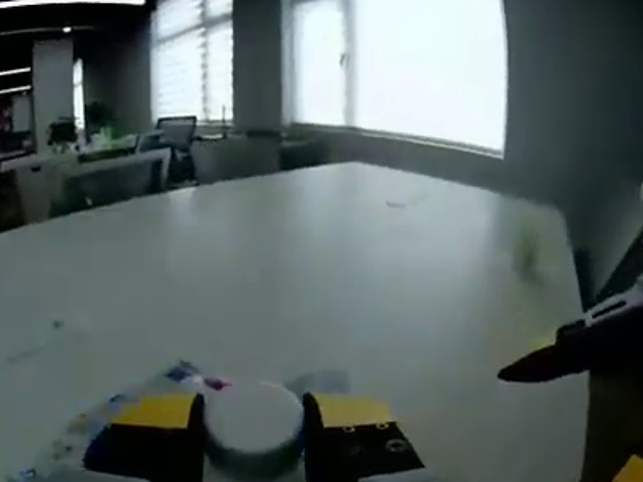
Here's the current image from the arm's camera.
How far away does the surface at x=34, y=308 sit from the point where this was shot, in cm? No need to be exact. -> 36
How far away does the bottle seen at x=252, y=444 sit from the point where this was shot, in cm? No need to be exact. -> 8
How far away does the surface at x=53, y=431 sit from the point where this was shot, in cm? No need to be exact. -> 21
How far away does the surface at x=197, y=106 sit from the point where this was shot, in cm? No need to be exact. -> 335
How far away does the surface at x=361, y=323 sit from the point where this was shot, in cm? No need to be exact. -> 42
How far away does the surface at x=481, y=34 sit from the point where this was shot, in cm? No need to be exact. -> 152
